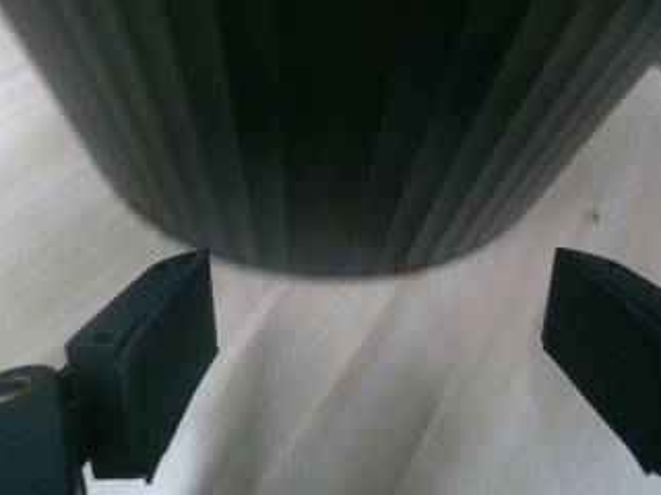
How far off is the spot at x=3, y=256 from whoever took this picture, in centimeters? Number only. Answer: 13.6
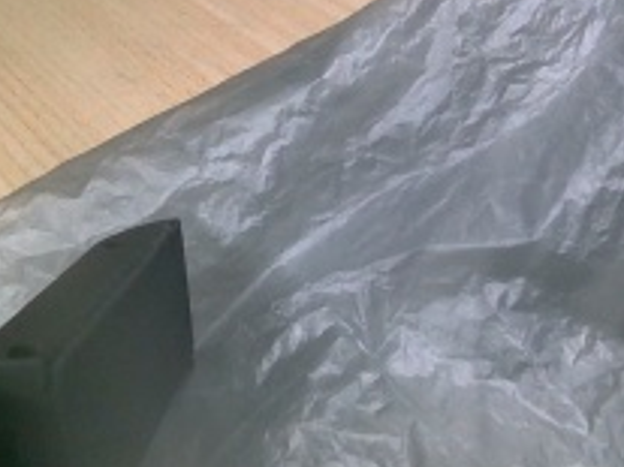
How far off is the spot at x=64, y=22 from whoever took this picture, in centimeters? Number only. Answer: 14.4
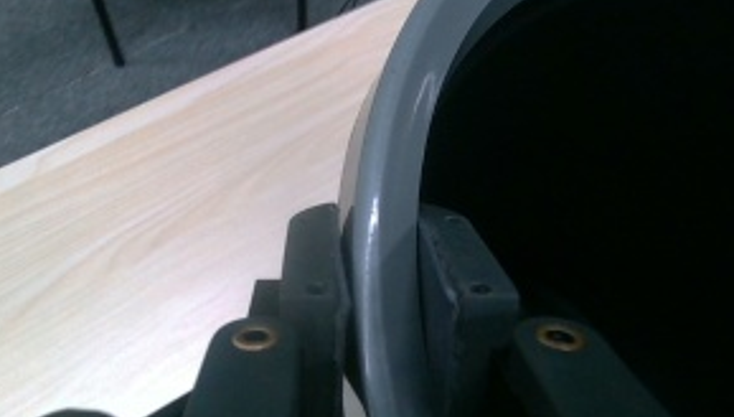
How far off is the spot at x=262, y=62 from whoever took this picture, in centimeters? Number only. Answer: 46.2
